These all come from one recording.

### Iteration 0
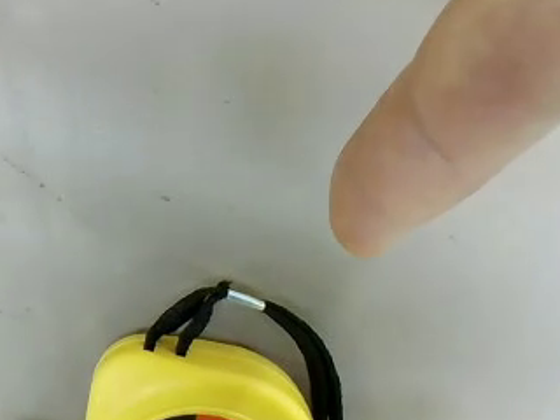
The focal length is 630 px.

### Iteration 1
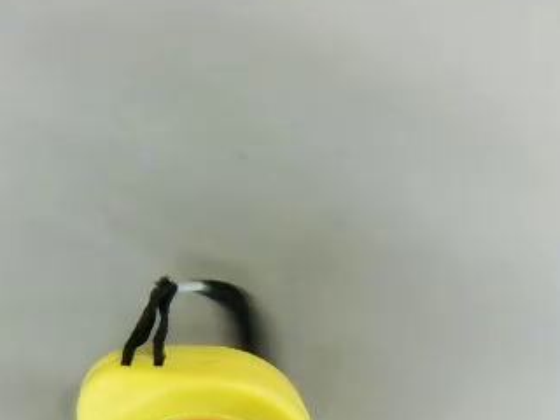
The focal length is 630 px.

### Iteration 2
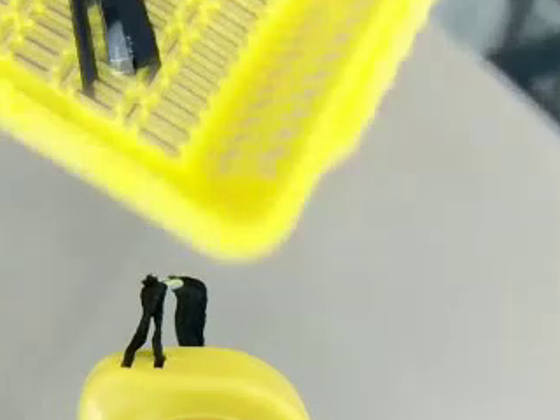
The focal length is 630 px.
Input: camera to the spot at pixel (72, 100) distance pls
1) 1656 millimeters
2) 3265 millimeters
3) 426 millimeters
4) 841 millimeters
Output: 3
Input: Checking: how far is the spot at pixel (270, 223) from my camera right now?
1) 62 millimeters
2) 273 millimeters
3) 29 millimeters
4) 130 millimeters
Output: 2
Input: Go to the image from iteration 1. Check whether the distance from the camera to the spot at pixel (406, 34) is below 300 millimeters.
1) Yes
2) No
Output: 1
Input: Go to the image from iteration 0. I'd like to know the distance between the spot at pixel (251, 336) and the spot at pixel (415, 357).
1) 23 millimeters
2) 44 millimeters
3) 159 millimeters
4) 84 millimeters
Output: 2
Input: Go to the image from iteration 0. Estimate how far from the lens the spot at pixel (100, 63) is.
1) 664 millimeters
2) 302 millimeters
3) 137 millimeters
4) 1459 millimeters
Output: 3
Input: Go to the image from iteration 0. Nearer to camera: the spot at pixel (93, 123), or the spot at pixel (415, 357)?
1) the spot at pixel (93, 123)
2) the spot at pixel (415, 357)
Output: 1
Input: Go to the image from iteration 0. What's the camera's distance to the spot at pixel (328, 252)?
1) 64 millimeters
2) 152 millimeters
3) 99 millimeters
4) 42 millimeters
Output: 2
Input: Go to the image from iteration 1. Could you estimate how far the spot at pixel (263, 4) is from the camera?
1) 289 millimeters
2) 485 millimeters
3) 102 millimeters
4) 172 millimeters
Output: 4
